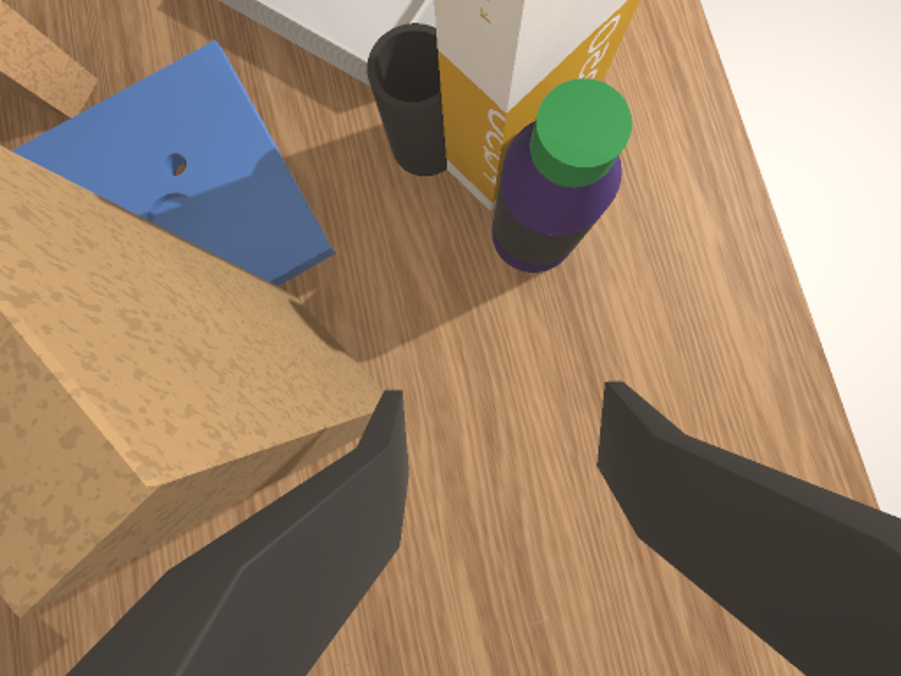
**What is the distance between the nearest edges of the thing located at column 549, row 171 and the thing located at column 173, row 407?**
10 centimeters

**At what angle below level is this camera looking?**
84 degrees

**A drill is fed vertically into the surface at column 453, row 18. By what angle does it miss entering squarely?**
90 degrees

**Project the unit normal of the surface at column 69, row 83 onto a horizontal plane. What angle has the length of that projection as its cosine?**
0 degrees

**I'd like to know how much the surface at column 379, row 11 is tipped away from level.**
0 degrees

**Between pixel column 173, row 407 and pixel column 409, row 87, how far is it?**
20 centimeters

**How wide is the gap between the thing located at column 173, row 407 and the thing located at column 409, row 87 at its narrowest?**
9 centimeters

